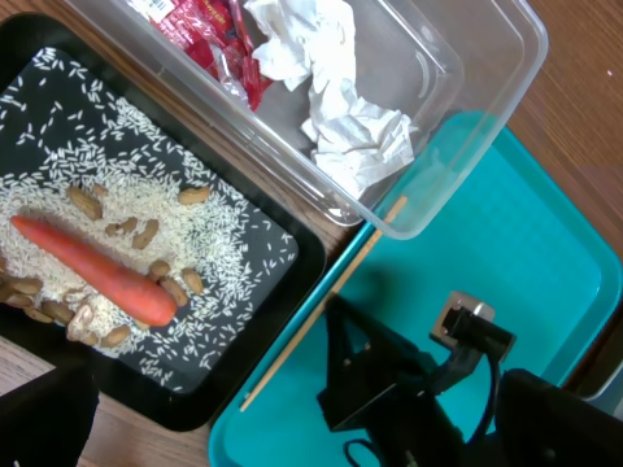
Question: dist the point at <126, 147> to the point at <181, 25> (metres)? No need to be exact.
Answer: 0.10 m

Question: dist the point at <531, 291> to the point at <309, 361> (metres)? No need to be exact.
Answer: 0.25 m

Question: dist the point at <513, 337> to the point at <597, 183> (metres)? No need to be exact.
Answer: 0.30 m

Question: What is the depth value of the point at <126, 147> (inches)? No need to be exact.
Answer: 12 in

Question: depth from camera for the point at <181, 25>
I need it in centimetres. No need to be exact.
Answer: 30 cm

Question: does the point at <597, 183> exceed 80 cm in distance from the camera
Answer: no

